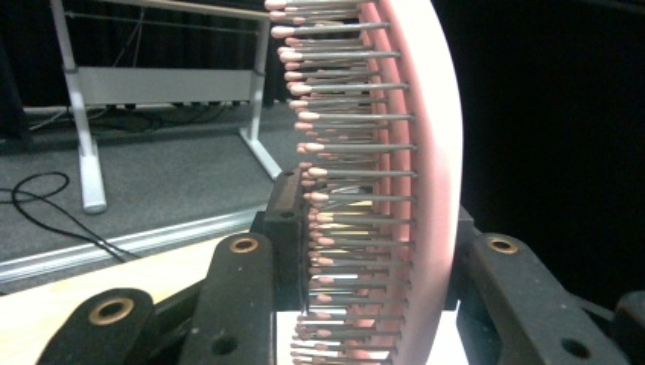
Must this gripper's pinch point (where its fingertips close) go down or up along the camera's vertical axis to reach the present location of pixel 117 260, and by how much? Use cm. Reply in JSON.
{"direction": "down", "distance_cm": 24.2}

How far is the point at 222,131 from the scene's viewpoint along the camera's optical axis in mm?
1847

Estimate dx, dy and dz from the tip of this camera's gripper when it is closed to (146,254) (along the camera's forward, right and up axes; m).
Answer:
(0.974, -0.591, -0.230)

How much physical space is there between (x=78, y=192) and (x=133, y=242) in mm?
358

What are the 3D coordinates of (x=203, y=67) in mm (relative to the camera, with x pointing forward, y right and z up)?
(1637, -594, 574)

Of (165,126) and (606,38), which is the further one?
(165,126)

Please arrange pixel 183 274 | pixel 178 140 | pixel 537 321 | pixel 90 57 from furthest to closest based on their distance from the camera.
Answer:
pixel 178 140, pixel 90 57, pixel 183 274, pixel 537 321

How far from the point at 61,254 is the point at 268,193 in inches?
29.68

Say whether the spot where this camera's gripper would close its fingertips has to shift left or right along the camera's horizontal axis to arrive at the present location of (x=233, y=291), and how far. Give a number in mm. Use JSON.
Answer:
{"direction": "left", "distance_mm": 26}

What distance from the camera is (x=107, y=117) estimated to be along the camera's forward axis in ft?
5.57

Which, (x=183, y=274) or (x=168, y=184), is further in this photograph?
(x=168, y=184)

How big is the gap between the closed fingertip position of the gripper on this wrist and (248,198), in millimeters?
1355

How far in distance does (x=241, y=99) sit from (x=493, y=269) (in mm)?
1705

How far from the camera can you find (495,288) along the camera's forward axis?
62 millimetres

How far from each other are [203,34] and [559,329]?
176.4 centimetres

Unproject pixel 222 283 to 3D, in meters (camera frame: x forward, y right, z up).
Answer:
(0.061, -0.019, -0.019)

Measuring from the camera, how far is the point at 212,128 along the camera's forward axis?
185.5cm

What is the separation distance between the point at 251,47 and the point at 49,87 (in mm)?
897

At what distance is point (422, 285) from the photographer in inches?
2.93

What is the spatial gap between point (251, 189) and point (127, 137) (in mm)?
703

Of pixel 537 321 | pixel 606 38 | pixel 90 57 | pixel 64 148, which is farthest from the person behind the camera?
pixel 64 148

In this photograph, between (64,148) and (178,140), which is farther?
(178,140)

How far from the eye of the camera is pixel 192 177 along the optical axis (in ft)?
4.80

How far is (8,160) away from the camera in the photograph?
1.31m

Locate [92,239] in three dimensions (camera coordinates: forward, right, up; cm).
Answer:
(109.0, -76.7, -18.8)

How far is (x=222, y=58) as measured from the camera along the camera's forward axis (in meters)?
1.66

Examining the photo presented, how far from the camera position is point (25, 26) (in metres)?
1.20
